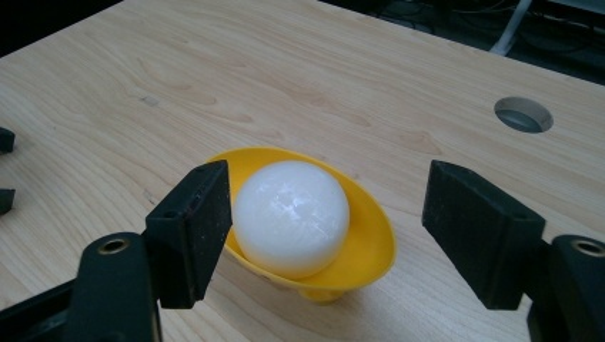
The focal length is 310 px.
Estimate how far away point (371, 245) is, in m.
0.175
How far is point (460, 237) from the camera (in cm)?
8.5
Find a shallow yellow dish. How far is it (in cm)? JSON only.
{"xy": [364, 260], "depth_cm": 17.4}
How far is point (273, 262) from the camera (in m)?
0.158
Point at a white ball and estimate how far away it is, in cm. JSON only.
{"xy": [290, 208], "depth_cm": 16.5}
